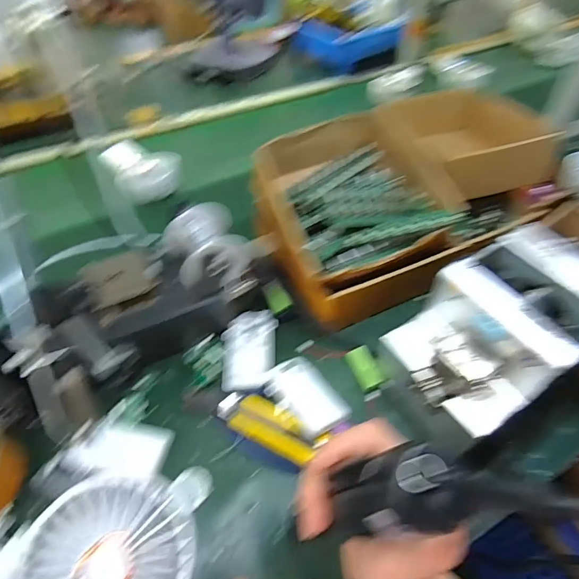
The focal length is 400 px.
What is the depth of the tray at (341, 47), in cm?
104.0
